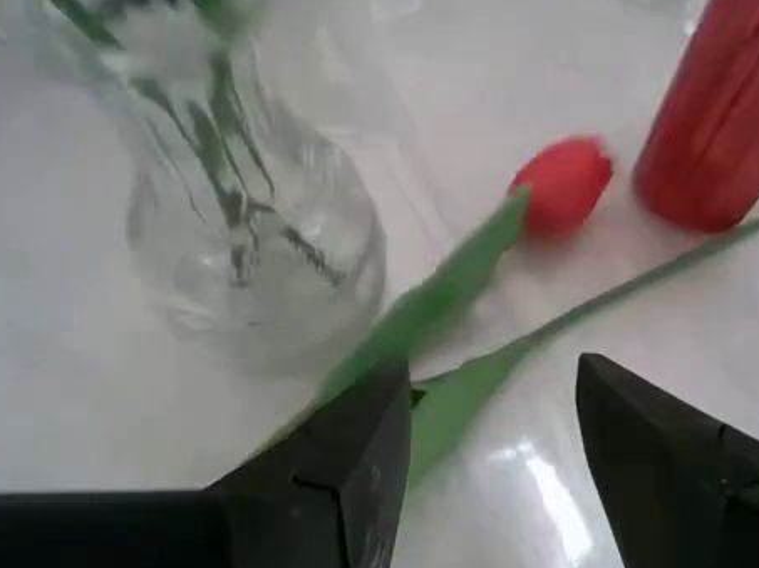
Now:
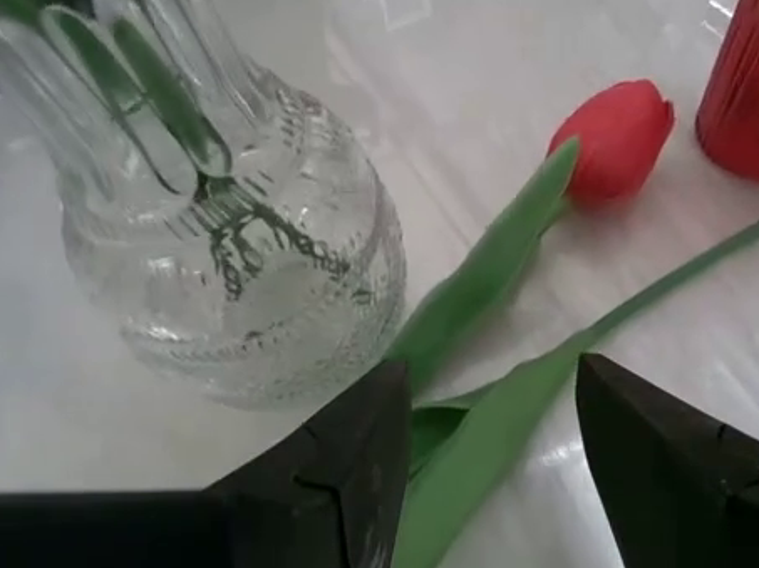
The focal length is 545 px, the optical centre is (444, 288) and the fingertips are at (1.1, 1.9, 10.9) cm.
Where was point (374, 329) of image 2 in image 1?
[356, 323]
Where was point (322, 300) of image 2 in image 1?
[321, 300]
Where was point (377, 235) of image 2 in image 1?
[370, 251]
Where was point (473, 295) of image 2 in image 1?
[438, 302]
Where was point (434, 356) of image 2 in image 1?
[406, 348]
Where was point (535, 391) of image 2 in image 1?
[481, 382]
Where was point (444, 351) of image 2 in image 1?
[411, 344]
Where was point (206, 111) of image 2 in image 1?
[263, 159]
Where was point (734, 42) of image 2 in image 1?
[662, 120]
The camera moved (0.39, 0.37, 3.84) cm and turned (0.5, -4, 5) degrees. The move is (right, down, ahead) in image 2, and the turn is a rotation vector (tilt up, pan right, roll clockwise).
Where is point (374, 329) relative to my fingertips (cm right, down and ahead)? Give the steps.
Same point in image 1: (356, 323)
Lens distortion: small
Corrected for the turn = (356, 323) rotated by (-0.5, 4, -5) degrees = (398, 333)
Parallax in x = 398 - 374 = 24 px
Pixels from centre = 398 - 444 = -46 px
Depth = (focal length * move right - pixels from centre * move ahead) / parallax = (545 * 0.39 - (-46) * 3.84) / 24 = (212.55 - (-176.64)) / 24 = 389.19 / 24 = 16.2 cm
Right of the camera = (x - centre x) * depth / focal length = (374 - 444) * 16.2 / 545 = -2.1 cm
Down from the camera = (y - centre y) * depth / focal length = (329 - 288) * 16.2 / 545 = 1.2 cm
Offset = (right, down, depth) - fingertips = (-2.1, 1.2, 16.2) - (1.1, 1.9, 10.9) = (-3.2, -0.7, 5.3) cm
Would the fingertips close on that exact spot? no
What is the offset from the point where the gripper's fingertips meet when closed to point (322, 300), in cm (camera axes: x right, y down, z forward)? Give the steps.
Same point in image 1: (321, 300)
Lens distortion: small
Corrected for the turn = (321, 300) rotated by (-0.5, 4, -5) degrees = (362, 313)
Parallax in x = 362 - 322 = 40 px
Pixels from centre = 362 - 444 = -82 px
Depth = (focal length * move right - pixels from centre * move ahead) / parallax = (545 * 0.39 - (-82) * 3.84) / 40 = (212.55 - (-314.88)) / 40 = 527.43 / 40 = 13.2 cm
Right of the camera = (x - centre x) * depth / focal length = (322 - 444) * 13.2 / 545 = -3.0 cm
Down from the camera = (y - centre y) * depth / focal length = (300 - 288) * 13.2 / 545 = 0.3 cm
Offset = (right, down, depth) - fingertips = (-3.0, 0.3, 13.2) - (1.1, 1.9, 10.9) = (-4.1, -1.6, 2.3) cm
Would the fingertips close on that exact spot? no
